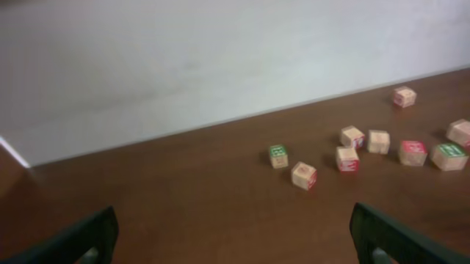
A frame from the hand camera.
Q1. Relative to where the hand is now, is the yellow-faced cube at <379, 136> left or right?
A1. Right.

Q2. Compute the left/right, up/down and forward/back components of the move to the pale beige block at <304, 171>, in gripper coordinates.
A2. Right by 11.9 cm, down by 17.2 cm, forward by 27.1 cm.

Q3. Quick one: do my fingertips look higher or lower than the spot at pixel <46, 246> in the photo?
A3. Higher.

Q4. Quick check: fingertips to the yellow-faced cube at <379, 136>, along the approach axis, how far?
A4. Roughly 32.9 cm.

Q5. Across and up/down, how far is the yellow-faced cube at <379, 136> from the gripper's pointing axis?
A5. Right by 27.2 cm, down by 13.2 cm.

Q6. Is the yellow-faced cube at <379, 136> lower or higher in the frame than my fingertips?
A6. Higher.

